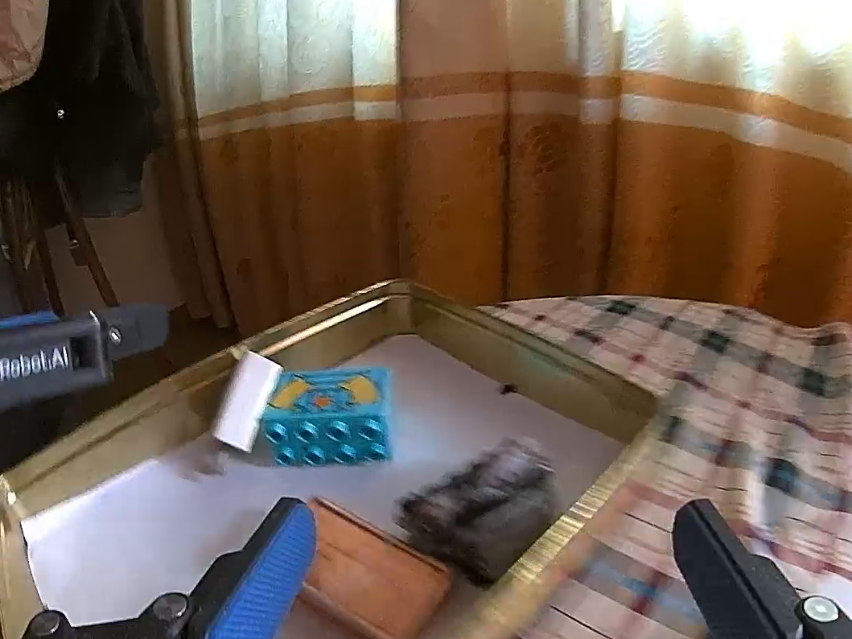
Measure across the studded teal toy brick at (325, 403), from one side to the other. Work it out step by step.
Physical span ≈ 4.8 cm
Edge pixels: (324, 371), (327, 464)
Apparent span = √((327 - 324)² + (464 - 371)²) = 93 px
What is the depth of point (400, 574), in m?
0.170
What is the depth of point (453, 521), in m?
0.176
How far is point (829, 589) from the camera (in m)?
0.176
